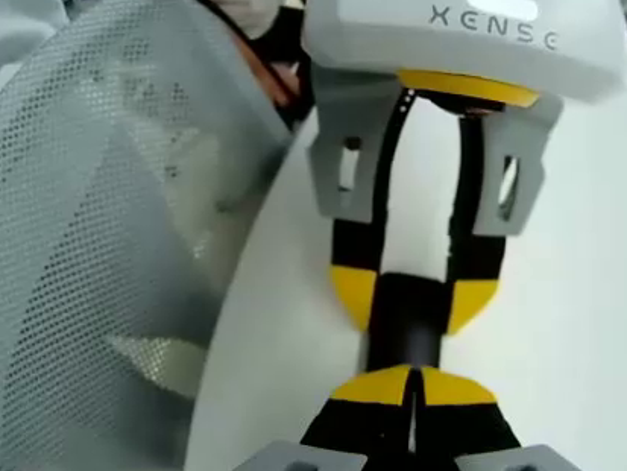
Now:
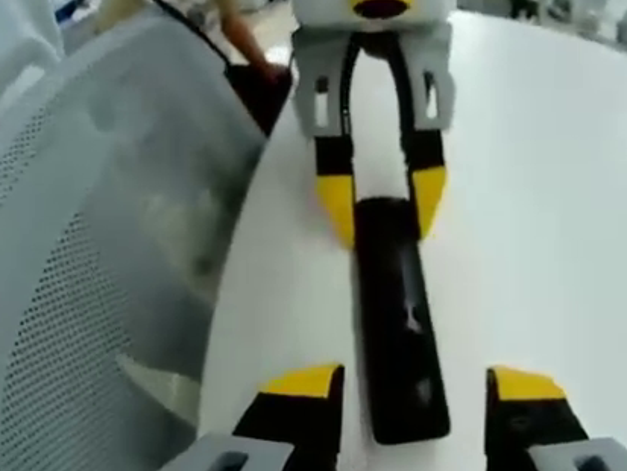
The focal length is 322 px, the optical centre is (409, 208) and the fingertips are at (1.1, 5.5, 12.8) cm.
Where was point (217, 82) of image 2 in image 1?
[234, 73]
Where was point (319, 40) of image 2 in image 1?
[354, 80]
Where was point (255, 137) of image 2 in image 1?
[278, 136]
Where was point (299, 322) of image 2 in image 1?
[294, 402]
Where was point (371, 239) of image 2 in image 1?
[386, 326]
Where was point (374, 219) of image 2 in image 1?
[395, 307]
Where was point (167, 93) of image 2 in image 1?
[177, 75]
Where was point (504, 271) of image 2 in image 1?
[525, 385]
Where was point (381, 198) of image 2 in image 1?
[412, 275]
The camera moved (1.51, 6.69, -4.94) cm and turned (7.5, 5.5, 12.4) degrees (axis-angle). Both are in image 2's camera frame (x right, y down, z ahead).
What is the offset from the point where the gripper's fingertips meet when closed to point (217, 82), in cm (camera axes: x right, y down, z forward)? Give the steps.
Match in image 1: (234, 73)
Lens distortion: too large to triangulate
Depth ≈ 22.4 cm
Right of the camera ≈ -16.4 cm
Down from the camera ≈ -10.7 cm
From the fingertips = (right, down, depth) - fingertips = (-16.4, -10.7, 22.4) - (1.1, 5.5, 12.8) = (-17.5, -16.2, 9.6) cm
Between the fingers? no
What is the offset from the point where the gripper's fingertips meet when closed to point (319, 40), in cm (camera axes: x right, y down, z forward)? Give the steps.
Match in image 1: (354, 80)
Lens distortion: too large to triangulate
Depth ≈ 15.8 cm
Right of the camera ≈ -5.1 cm
Down from the camera ≈ -9.5 cm
From the fingertips = (right, down, depth) - fingertips = (-5.1, -9.5, 15.8) - (1.1, 5.5, 12.8) = (-6.2, -15.0, 3.0) cm
Between the fingers? no
